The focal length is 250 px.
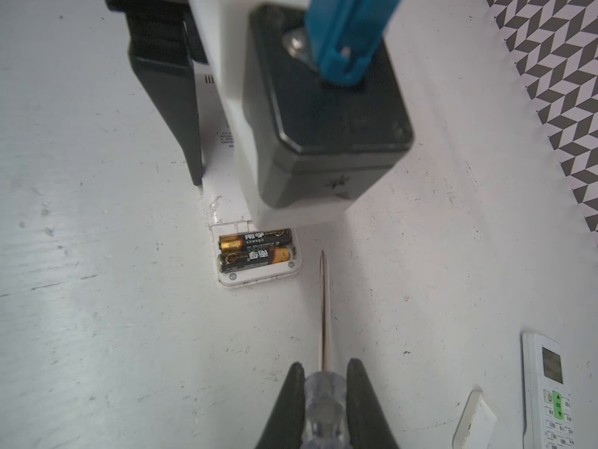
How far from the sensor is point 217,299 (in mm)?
158

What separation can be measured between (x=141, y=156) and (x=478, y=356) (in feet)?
1.05

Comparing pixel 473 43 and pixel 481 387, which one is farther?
pixel 473 43

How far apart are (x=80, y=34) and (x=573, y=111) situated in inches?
25.61

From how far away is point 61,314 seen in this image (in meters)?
0.13

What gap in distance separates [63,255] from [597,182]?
66.7cm

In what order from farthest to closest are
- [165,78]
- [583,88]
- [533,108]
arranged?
[533,108]
[583,88]
[165,78]

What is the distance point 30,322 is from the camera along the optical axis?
0.13 m

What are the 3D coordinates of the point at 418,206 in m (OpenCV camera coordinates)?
(0.125, -0.017, 0.254)

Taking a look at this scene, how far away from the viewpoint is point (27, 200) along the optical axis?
0.14 metres

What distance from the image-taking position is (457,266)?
0.25m

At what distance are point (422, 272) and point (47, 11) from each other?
325 mm

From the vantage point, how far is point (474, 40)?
1.487ft

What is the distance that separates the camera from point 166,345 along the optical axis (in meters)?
0.14

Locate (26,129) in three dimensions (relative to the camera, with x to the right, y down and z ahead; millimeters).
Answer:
(-148, -48, 150)

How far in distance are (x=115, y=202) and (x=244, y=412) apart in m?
0.14

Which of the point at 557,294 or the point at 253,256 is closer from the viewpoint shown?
the point at 253,256

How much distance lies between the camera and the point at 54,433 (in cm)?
11.7

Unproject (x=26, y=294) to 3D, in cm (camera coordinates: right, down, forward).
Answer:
(-13.0, 3.2, 12.9)

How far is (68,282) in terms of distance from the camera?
13.5 cm

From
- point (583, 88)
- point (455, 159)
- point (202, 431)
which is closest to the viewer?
point (202, 431)

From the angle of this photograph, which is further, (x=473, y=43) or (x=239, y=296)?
(x=473, y=43)

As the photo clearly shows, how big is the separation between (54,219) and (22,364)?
6.5 cm
